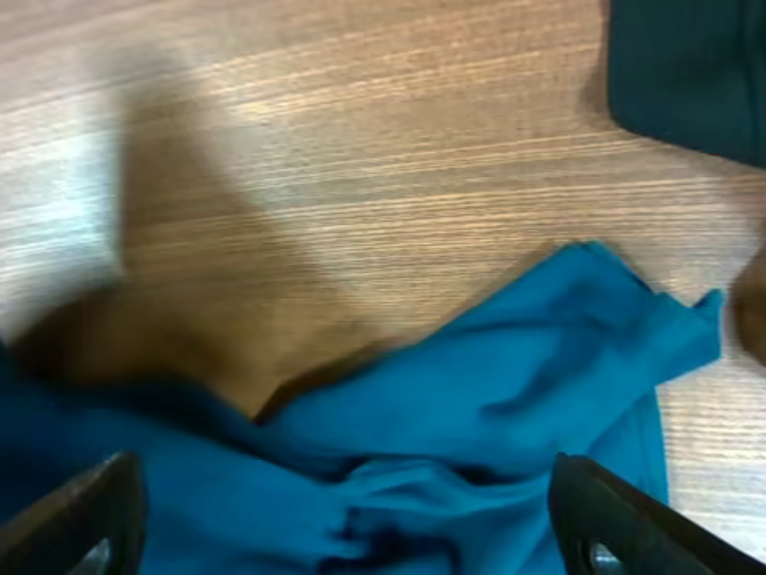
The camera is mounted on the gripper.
how much the gripper must go left-right, up-down and front-back for touching the blue fabric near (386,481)?
A: 15 mm to the right, 143 mm up, 141 mm forward
B: 15 mm to the right, 143 mm down, 141 mm forward
Answer: B: 15 mm to the right, 143 mm down, 141 mm forward
Tool frame: the black garment near (741,74)'s up/down offset from the tool axis?
A: 63 mm down
B: 63 mm up
Answer: B: 63 mm up
lateral delta fingertips to the black garment near (741,74)
A: 164 mm to the left
B: 164 mm to the right
Answer: B: 164 mm to the right
depth of the black garment near (741,74)
A: 221 mm
B: 420 mm
Answer: A: 221 mm
